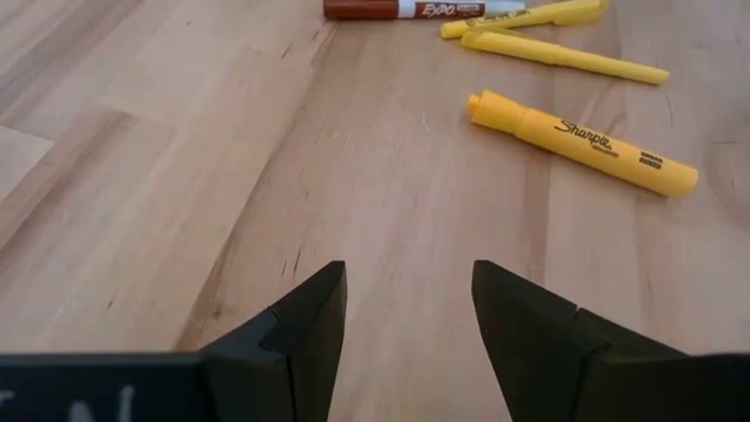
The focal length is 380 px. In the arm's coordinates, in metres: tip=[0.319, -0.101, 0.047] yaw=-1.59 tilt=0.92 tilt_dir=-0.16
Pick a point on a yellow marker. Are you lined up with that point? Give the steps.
Yellow marker: at (634, 164)
Where the gripper would land, going straight down: (381, 329)
Gap right in the image ≈ 0.130 m
Gap up in the image ≈ 0.083 m
Image right, in the arm's axes = (cos(yaw), sin(yaw)) = (cos(-1.59), sin(-1.59)) = (-0.019, -1.000)
Image up, in the arm's axes = (-sin(yaw), cos(yaw)) = (1.000, -0.019)
Move = gap right · image right + gap up · image up = 0.130 · (-0.019, -1.000) + 0.083 · (1.000, -0.019) = (0.081, -0.132) m
New position = tip + move = (0.319, -0.101) + (0.081, -0.132) = (0.400, -0.233) m
Distance to move = √(0.081² + (-0.132)²) = 0.155 m
Lined up (within 0.02 m)? 0.155 ≥ 0.02, so no
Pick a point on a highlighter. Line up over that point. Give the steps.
Highlighter: at (506, 42)
Where the gripper would land, going straight down: (381, 329)
Gap right in the image ≈ 0.078 m
Gap up in the image ≈ 0.175 m
Image right, in the arm's axes = (cos(yaw), sin(yaw)) = (cos(-1.59), sin(-1.59)) = (-0.019, -1.000)
Image up, in the arm's axes = (-sin(yaw), cos(yaw)) = (1.000, -0.019)
Move = gap right · image right + gap up · image up = 0.078 · (-0.019, -1.000) + 0.175 · (1.000, -0.019) = (0.174, -0.081) m
New position = tip + move = (0.319, -0.101) + (0.174, -0.081) = (0.493, -0.182) m
Distance to move = √(0.174² + (-0.081)²) = 0.192 m
Lined up already (within 0.02 m)? 0.192 ≥ 0.02, so no
